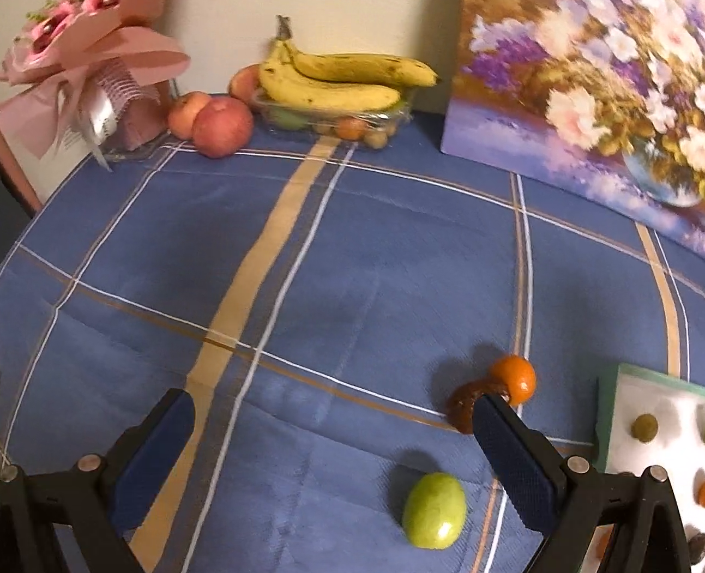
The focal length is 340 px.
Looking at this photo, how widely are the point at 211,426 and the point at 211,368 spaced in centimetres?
4.4

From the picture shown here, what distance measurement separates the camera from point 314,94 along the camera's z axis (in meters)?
0.327

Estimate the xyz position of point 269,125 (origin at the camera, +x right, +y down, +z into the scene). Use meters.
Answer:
(-0.103, -0.206, 0.382)

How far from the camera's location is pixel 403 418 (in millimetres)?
214

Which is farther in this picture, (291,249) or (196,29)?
(196,29)

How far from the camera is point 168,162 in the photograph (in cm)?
36.4

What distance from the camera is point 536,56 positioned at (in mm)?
251

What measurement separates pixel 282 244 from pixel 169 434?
22.4 cm

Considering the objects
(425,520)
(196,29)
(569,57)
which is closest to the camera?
(425,520)

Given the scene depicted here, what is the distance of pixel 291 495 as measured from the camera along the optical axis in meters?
0.184

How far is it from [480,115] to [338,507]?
0.392 m

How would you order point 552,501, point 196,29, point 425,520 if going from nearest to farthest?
point 552,501 → point 425,520 → point 196,29

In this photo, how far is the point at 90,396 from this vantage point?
0.207 metres

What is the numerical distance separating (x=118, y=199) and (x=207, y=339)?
0.824 feet

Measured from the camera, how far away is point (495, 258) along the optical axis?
283 millimetres

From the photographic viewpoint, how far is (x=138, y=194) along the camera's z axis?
33.2cm

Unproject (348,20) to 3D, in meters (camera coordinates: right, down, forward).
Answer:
(0.001, -0.337, 0.325)

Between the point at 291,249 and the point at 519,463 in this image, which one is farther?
the point at 291,249

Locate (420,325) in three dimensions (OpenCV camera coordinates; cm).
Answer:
(5.2, 2.9, 25.0)

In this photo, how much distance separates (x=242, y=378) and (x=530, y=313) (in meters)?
0.236

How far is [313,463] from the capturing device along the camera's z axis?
0.196 m

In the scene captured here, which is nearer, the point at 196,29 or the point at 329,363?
the point at 329,363

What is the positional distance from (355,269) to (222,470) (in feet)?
0.611
